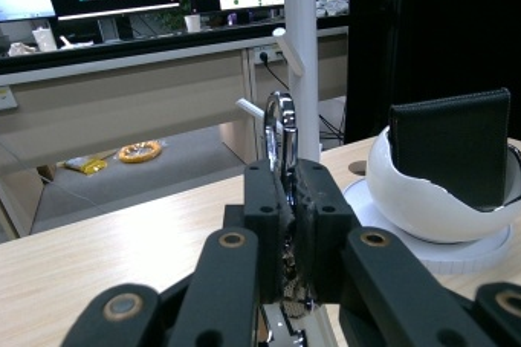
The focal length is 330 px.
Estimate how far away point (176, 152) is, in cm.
225.4
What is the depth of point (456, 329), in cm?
4.9
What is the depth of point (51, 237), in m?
0.398
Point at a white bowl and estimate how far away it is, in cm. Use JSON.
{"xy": [417, 205], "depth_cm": 27.5}
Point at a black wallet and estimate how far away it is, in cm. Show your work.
Location: (448, 132)
Edge pixels: (389, 143), (505, 150)
Size in the image = √((505 − 389)² + (150 − 143)²) = 116 px
Real size ≈ 10.0 cm
Depth = focal length × real size ÷ size in the image = 330 × 10.0 ÷ 116 = 28.4 cm
